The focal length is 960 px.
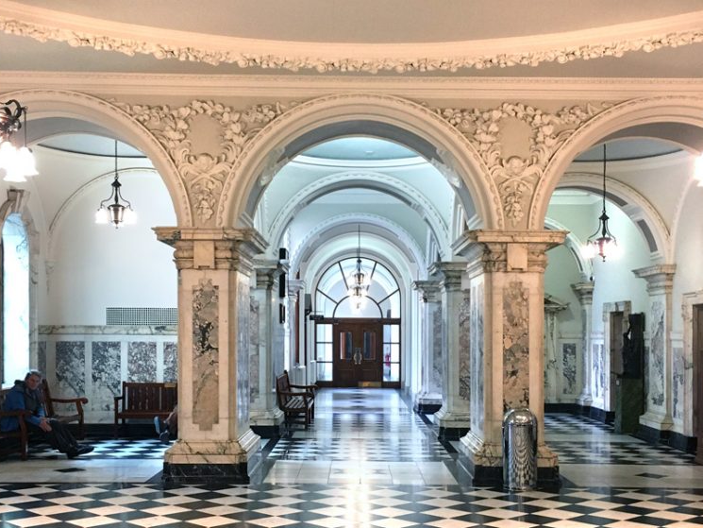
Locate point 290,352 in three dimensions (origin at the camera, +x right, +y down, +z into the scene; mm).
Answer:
(-1415, 2047, 22066)

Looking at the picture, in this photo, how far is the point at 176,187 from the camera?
31.5 feet

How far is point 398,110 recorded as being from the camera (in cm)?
971

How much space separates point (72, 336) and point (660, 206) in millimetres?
8768

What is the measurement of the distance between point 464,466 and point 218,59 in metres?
5.06

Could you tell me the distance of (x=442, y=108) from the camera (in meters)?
9.72

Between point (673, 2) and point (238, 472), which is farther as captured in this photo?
point (238, 472)

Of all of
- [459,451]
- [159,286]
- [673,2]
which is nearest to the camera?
[673,2]

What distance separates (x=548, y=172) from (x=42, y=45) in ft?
16.3

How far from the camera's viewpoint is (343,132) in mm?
10603

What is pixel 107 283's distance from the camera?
1440 cm

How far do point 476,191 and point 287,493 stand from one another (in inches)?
139

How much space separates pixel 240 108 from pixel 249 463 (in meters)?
3.70

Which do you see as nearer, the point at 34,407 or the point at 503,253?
the point at 503,253

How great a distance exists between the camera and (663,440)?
13485 mm

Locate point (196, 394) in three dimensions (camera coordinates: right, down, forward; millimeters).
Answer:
(-1547, 1302, 9575)

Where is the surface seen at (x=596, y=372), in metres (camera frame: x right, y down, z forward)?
(4.62, 2.04, 17.93)

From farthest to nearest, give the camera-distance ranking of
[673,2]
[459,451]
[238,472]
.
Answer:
[459,451] → [238,472] → [673,2]

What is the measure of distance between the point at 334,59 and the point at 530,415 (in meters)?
3.93

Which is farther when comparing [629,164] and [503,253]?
[629,164]

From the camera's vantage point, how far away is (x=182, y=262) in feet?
31.5

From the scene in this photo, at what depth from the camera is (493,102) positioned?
9717 mm

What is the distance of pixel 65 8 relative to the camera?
8085 millimetres
